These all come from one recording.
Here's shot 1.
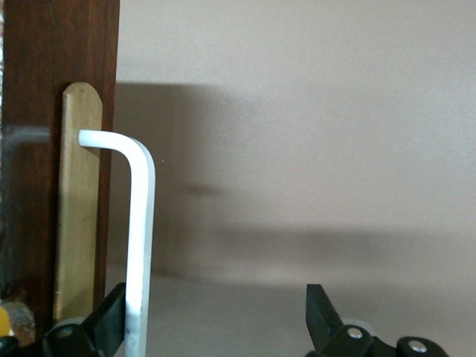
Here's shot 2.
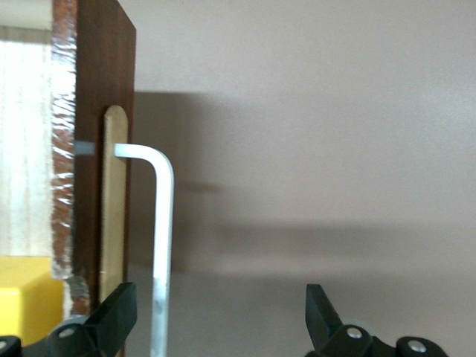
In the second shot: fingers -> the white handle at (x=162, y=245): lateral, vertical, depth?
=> left 31mm, up 29mm, back 9mm
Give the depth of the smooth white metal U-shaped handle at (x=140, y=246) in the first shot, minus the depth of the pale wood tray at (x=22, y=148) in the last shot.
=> -62mm
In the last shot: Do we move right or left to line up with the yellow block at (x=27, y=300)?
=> left
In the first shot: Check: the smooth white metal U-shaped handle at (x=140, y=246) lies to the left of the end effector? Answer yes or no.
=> yes
